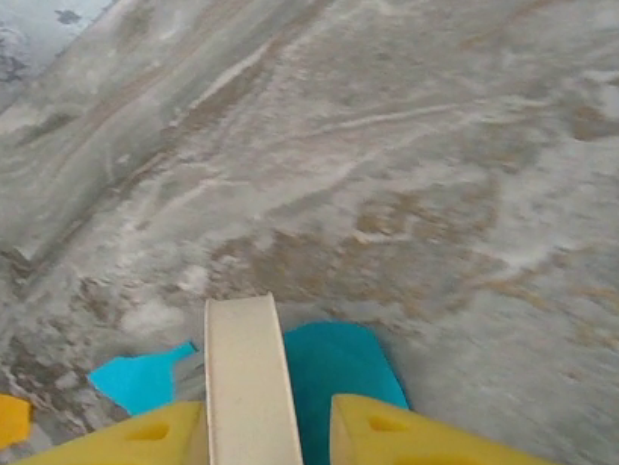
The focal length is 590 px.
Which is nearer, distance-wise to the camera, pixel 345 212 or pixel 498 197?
pixel 498 197

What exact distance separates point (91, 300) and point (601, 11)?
246mm

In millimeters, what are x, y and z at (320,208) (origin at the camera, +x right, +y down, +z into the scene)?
(4, -9, 224)

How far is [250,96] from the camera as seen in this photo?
25.7 cm

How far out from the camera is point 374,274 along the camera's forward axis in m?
0.20

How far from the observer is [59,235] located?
31.7 centimetres

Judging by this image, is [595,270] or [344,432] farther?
[595,270]

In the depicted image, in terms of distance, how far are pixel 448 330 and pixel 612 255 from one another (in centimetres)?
5.0

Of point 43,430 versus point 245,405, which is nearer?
point 245,405

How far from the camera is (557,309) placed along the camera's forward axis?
6.74 inches

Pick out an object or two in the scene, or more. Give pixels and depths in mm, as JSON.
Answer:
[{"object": "cream brush", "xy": [244, 400], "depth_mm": 161}]

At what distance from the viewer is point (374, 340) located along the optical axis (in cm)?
19.9

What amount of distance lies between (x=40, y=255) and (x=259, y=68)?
0.17m

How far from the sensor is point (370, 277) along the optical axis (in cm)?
20.6

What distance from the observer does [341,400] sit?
0.09 meters

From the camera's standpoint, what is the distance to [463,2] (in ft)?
0.68

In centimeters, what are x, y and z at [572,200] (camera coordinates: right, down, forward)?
(7.5, -0.9, 17.5)

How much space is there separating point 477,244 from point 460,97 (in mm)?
51
